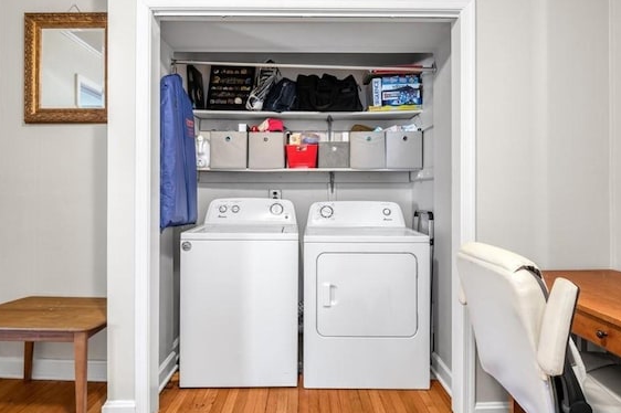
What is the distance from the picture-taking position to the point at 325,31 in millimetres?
2084

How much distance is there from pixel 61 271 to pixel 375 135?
219 cm

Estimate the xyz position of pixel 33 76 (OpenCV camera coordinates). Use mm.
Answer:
(-1696, -795, 2320)

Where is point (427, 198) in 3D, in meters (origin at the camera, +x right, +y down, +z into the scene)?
(0.80, -0.06, 2.63)

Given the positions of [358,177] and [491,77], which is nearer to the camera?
[491,77]

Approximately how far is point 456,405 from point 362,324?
60 cm

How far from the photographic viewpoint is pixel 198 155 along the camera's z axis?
2617 millimetres

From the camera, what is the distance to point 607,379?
1338 millimetres

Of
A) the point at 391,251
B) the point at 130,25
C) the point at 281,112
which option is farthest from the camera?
the point at 281,112

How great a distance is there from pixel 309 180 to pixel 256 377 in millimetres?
1413

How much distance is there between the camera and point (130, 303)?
6.15 feet

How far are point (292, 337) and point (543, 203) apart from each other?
4.92 ft

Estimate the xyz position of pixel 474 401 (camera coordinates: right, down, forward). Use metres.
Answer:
(0.79, 0.94, 1.88)

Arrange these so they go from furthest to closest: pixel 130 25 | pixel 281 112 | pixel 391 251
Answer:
1. pixel 281 112
2. pixel 391 251
3. pixel 130 25

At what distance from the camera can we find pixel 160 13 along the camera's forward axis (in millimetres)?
1854

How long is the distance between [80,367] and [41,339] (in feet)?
0.73

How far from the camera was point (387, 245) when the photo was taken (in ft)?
7.19

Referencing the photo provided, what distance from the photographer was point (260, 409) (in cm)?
203

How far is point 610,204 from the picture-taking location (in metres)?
1.88

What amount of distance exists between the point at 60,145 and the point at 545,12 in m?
2.80

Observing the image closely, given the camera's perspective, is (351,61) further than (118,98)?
Yes

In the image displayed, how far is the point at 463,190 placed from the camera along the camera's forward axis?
1.86m

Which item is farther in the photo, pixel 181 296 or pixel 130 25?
pixel 181 296
